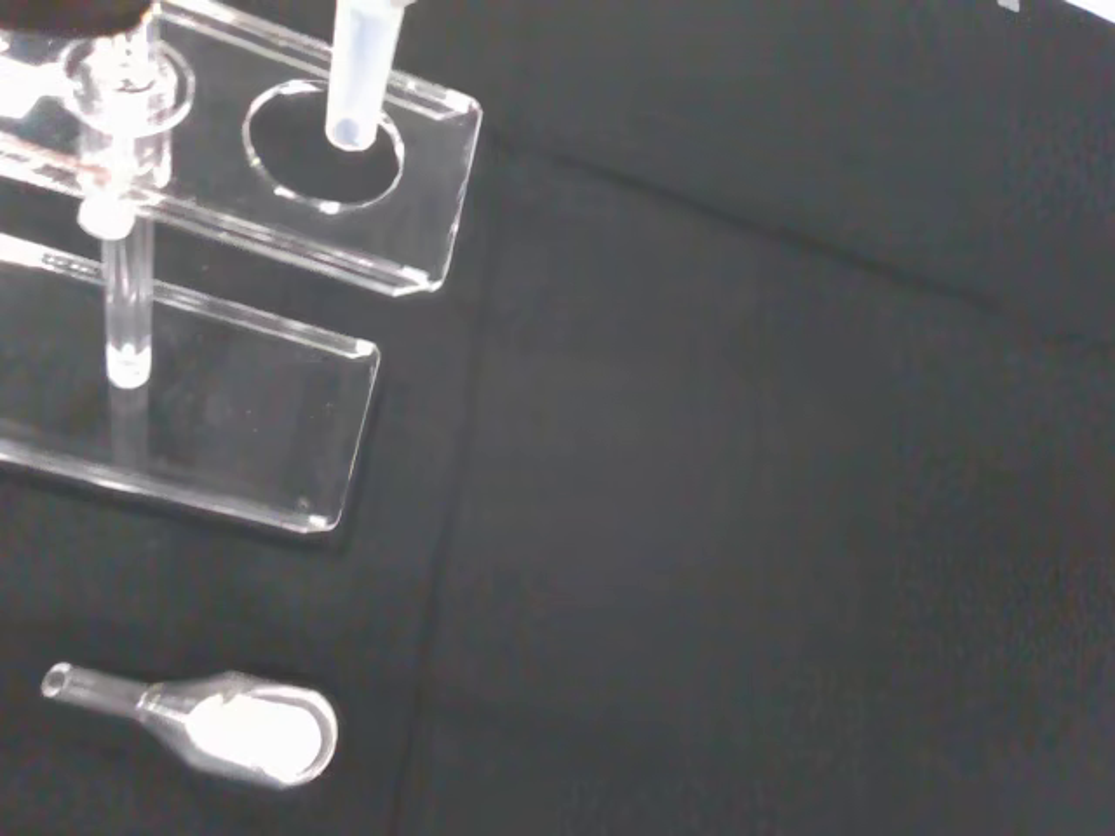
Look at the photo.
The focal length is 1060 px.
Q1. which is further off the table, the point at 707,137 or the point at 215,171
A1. The point at 215,171.

